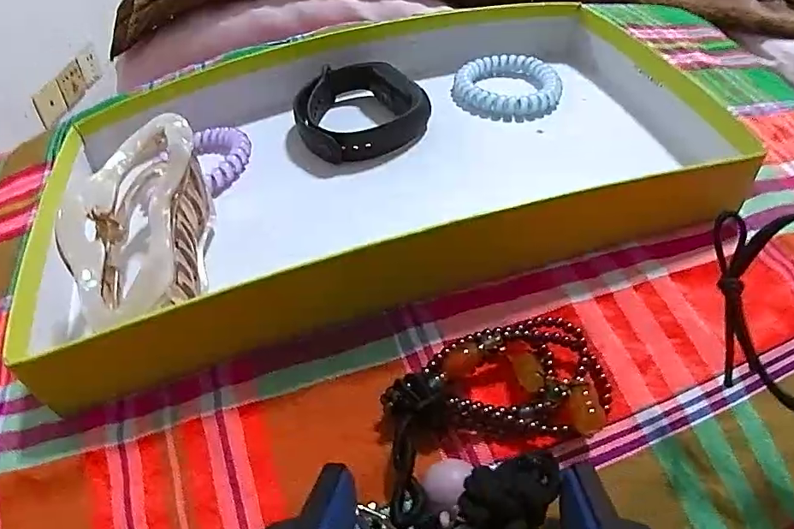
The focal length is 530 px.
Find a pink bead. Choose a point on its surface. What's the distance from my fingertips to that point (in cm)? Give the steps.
Where the fingertips would meet: at (453, 477), depth ≈ 13.1 cm
Pink bead: at (446, 476), depth ≈ 12.4 cm
Ahead = object depth − fingertip depth = 12.4 − 13.1 = -0.7 cm
Right of the fingertips ≈ -0.2 cm
Down from the fingertips ≈ -0.2 cm
Straight-line distance = √(ahead² + right² + down²) = √((-0.7)² + (-0.2)² + (-0.2)²) = 0.8 cm
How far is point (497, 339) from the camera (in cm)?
15.2
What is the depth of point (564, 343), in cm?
15.3
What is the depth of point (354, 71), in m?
0.227
